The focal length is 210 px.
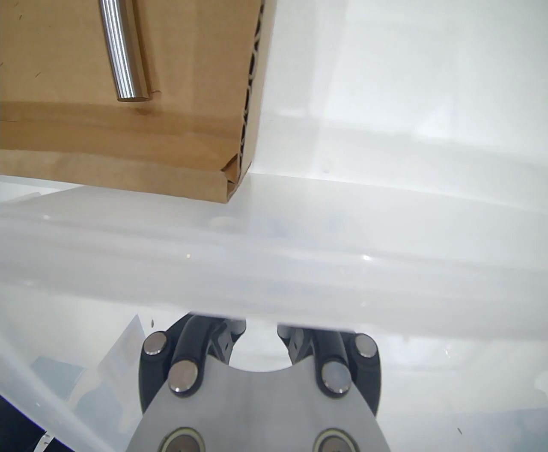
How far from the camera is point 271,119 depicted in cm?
11.1

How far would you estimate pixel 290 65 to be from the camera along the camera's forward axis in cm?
9.9

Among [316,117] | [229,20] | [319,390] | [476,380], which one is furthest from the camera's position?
[476,380]

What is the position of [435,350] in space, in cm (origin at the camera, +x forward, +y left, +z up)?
(18.6, -16.1, -12.3)

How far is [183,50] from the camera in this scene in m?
0.09

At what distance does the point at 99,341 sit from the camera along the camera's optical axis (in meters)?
0.20

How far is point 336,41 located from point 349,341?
130 mm

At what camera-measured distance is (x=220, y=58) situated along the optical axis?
0.09 meters

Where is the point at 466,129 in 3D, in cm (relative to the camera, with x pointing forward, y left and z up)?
(10.5, -11.0, 5.2)

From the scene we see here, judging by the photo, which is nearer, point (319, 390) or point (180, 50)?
point (319, 390)

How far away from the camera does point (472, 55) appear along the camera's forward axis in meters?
0.09

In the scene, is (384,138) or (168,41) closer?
(168,41)

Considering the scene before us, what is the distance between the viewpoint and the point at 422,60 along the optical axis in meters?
0.09

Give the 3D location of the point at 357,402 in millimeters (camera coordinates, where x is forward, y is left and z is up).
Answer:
(54, -25, -50)

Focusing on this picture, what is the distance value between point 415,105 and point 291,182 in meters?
0.08

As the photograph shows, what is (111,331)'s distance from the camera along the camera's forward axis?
19.7 centimetres

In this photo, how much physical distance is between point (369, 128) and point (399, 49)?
38 mm

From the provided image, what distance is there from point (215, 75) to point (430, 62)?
0.11 m

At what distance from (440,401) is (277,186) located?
1.044 feet

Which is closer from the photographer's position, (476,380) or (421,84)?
(421,84)

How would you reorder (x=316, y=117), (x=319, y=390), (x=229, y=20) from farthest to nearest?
(x=316, y=117) → (x=229, y=20) → (x=319, y=390)

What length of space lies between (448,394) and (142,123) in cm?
38.4

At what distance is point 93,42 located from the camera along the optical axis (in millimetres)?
91
